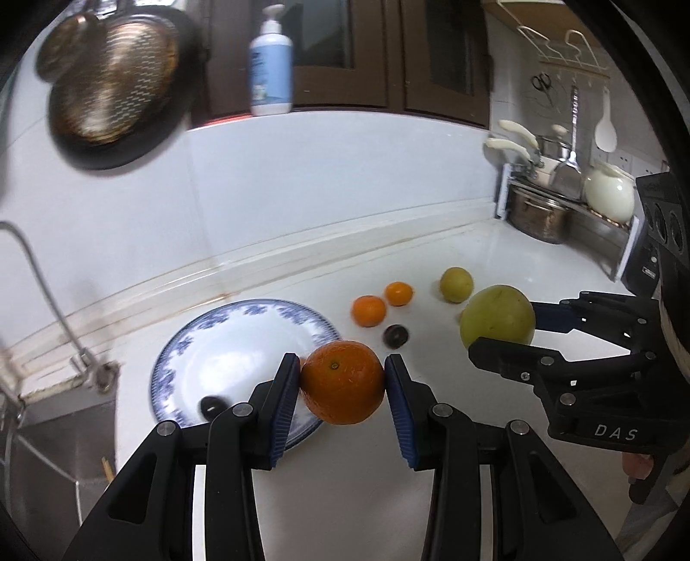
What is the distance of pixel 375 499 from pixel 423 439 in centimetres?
13.6

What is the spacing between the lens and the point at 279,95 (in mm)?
273

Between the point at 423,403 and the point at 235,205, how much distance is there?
33.2 cm

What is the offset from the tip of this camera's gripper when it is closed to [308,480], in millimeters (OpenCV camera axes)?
(-26, 113, 37)

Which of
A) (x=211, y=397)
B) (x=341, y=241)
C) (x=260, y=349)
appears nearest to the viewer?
(x=211, y=397)

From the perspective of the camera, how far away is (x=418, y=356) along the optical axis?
0.893 feet

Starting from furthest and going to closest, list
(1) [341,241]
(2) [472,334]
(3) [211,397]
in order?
(1) [341,241] → (3) [211,397] → (2) [472,334]

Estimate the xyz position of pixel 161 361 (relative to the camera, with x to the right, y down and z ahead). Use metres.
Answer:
(-0.209, 0.080, 0.247)

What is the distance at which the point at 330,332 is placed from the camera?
0.943 feet

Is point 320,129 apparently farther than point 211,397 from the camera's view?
Yes

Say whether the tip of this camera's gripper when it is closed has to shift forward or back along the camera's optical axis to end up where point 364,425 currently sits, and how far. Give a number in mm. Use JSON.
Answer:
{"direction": "forward", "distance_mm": 78}

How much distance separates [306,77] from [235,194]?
23.0 centimetres

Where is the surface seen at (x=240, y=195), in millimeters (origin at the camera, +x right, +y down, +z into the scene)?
(-136, -129, 320)

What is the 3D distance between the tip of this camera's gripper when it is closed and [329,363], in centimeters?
2.0

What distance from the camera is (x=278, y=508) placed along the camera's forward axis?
0.146 metres

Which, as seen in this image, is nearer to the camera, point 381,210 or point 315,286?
point 315,286

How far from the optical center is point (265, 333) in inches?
11.76

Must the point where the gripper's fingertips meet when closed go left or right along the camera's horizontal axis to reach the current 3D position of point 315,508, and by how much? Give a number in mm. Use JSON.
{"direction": "left", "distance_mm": 20}

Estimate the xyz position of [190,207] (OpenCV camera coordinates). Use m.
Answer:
(-0.195, -0.109, 0.290)

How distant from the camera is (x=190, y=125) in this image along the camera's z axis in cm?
27.1

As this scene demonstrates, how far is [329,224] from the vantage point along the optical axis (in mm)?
415

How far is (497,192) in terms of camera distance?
612 mm

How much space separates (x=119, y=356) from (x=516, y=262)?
69.4 centimetres

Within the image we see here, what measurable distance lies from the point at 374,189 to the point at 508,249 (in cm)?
32.0

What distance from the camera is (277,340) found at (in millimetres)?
290

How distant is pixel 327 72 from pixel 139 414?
0.544 metres
